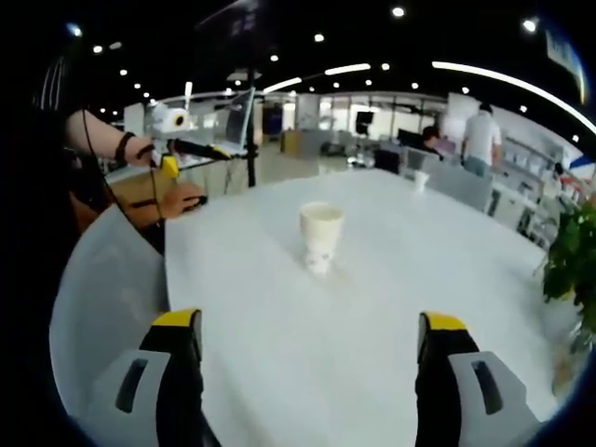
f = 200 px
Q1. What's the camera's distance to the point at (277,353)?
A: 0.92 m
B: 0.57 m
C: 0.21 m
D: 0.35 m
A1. C

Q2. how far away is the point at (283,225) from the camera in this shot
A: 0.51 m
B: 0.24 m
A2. A

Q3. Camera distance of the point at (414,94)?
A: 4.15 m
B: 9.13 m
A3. A

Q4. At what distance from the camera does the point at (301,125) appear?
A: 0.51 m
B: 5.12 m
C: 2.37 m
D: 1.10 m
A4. B

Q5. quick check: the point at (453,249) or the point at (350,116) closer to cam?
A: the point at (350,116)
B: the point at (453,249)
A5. B

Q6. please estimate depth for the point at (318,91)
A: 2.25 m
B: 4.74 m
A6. B

